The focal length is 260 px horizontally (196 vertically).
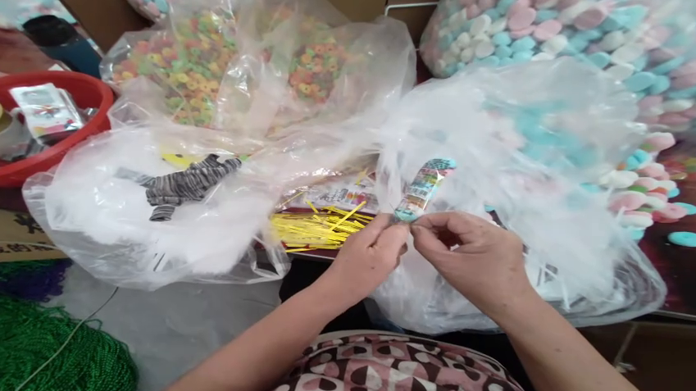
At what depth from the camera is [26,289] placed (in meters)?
0.758

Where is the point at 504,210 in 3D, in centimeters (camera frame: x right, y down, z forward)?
(17.4, 2.5, 31.6)

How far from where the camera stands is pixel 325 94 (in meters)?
0.480

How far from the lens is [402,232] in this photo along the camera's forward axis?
0.238 m

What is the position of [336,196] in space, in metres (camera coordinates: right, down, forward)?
(-0.019, 0.004, 0.378)

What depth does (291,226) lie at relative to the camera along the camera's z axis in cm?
33.6

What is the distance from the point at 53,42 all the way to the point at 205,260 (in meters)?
0.576

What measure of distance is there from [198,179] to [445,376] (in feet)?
1.235

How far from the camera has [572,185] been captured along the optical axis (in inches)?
12.22

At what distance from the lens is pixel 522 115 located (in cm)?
29.6

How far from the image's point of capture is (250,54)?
41.1 cm

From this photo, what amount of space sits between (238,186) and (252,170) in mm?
34

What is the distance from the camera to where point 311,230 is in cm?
33.5

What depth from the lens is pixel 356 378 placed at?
217mm

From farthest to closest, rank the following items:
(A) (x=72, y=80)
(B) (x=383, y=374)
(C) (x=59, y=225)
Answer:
(A) (x=72, y=80), (C) (x=59, y=225), (B) (x=383, y=374)

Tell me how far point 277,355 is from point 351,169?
33.2cm

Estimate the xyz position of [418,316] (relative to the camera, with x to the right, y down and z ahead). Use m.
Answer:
(0.078, 0.181, 0.284)

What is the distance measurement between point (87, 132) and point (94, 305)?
0.979 m

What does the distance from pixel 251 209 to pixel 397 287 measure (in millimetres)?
204

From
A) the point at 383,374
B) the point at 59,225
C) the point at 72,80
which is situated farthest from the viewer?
the point at 72,80

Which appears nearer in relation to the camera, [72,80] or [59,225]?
[59,225]

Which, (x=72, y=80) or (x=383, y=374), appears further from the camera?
(x=72, y=80)
